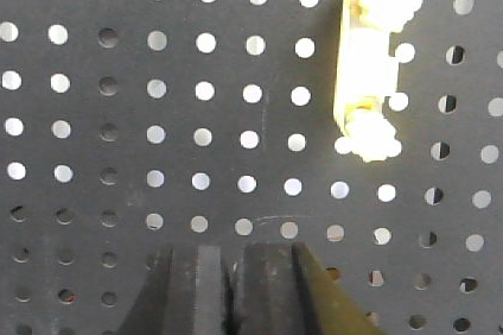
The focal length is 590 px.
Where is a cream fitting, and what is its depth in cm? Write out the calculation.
Position in the image: (370, 70)
Edges: (335, 64), (398, 73)
Size in pixels = sqrt((398 - 335)^2 + (73 - 64)^2) = 64 px
Physical size ≈ 1.9 cm
Depth = focal length * physical size / size in pixels = 590 * 1.9 / 64 = 17.5 cm
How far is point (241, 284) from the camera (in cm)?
9.8
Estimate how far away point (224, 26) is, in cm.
18.6
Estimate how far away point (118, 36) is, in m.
0.188
